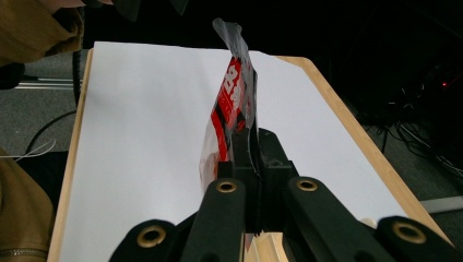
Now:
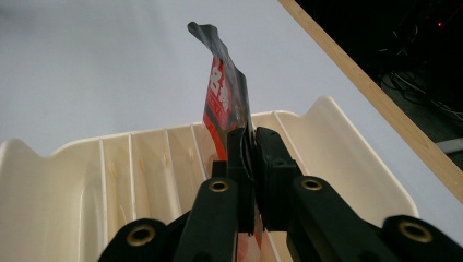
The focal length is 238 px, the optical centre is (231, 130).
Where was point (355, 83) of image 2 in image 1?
[378, 170]
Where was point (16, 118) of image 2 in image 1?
[119, 200]
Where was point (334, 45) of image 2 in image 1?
[359, 128]
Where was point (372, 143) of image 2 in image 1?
hidden
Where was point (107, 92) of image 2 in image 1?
[183, 176]
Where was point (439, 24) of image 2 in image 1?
[444, 84]
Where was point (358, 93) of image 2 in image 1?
[382, 184]
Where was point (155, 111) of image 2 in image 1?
hidden
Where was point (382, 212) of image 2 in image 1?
out of view
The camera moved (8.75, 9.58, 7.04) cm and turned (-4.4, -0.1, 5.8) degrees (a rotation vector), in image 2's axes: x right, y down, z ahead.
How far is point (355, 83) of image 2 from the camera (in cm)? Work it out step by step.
Match in image 1: (378, 170)
Lens distortion: small
With the camera's turn undone = (378, 170) rotated by (4.4, 0.1, -5.8) degrees = (380, 137)
Parallax in y = 137 - 83 = 54 px
Pixels from centre = 137 - 130 = 7 px
Depth = (focal length * move down - pixels from centre * move ahead) / parallax = (238 * 9.58 - 7 * 7.04) / 54 = (2280.04 - 49.28) / 54 = 2230.76 / 54 = 41.3 cm
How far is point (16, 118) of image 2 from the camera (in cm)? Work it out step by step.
Match in image 1: (119, 200)
Lens distortion: small
With the camera's turn undone = (119, 200) rotated by (4.4, 0.1, -5.8) degrees = (128, 191)
Parallax in x = 128 - 16 = 112 px
Pixels from centre = 128 - 231 = -103 px
Depth = (focal length * move right - pixels from centre * move ahead) / parallax = (238 * 8.75 - (-103) * 7.04) / 112 = (2082.5 - (-725.12)) / 112 = 2807.62 / 112 = 25.1 cm
